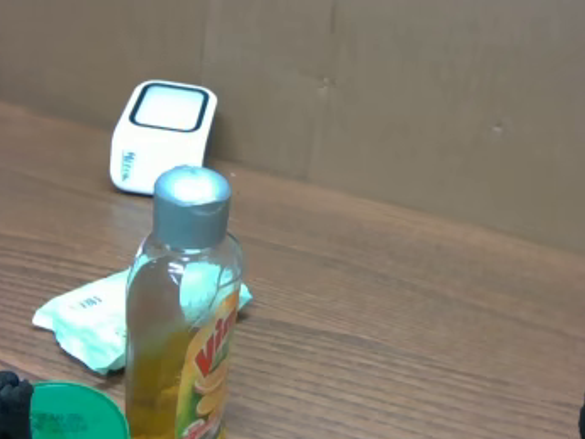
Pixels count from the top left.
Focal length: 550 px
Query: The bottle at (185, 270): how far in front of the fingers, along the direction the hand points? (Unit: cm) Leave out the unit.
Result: 12
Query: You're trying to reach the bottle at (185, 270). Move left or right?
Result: left
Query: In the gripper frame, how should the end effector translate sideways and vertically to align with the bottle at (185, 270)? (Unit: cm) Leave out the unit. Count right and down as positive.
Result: (-5, 5)
